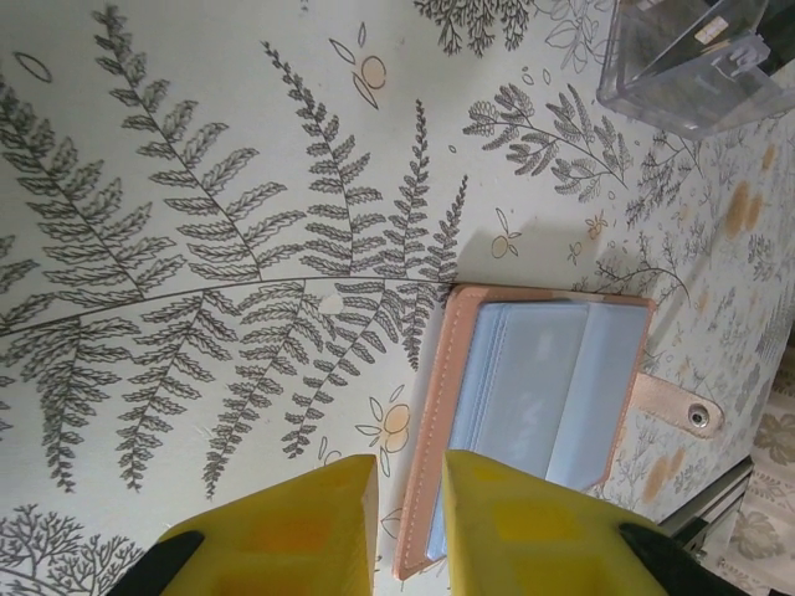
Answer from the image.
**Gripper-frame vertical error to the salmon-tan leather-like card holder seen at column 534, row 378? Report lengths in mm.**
down by 34 millimetres

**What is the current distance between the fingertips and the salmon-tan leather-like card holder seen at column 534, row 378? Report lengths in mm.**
100 millimetres

